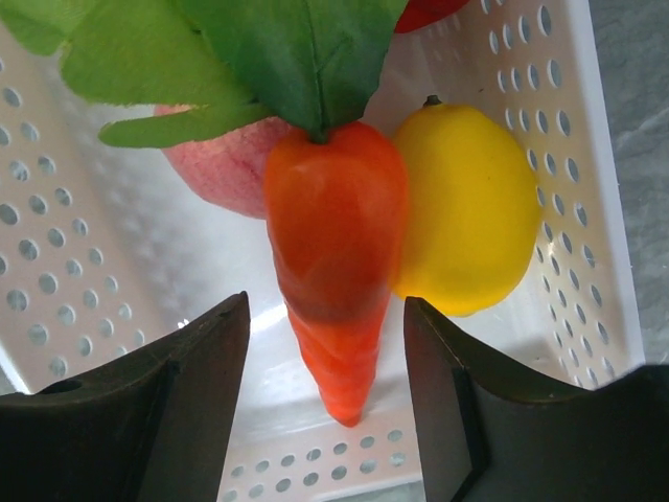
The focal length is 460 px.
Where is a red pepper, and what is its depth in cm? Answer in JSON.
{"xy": [335, 183], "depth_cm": 12.2}
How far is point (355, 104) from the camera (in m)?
0.123
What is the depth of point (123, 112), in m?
0.208
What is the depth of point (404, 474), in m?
0.208
